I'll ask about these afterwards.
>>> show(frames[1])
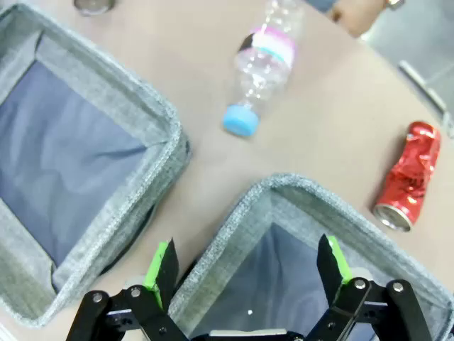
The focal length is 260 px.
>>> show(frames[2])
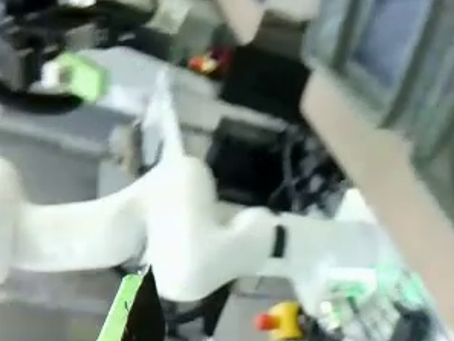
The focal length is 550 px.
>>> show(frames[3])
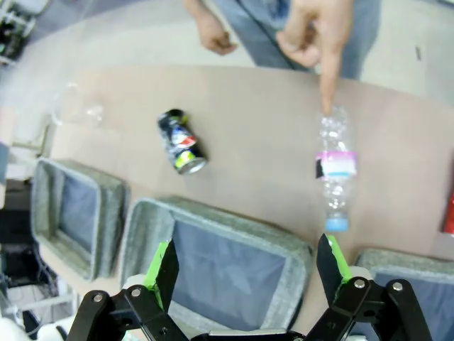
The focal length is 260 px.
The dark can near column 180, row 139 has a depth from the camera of 419 millimetres.
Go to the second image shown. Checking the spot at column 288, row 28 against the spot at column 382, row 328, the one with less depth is the spot at column 382, row 328.
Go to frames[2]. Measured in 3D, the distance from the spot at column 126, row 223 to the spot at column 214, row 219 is 141 millimetres.
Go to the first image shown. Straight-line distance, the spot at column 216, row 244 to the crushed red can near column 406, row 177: 221 millimetres.
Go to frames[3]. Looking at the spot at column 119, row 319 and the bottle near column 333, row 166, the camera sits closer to the spot at column 119, row 319.
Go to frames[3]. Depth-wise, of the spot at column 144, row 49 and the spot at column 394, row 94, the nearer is the spot at column 394, row 94.
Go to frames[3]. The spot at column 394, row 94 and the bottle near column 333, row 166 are 164 millimetres apart.
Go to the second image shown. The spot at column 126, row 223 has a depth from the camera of 848 millimetres.
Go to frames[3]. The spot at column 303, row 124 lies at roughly 384 millimetres from the camera.
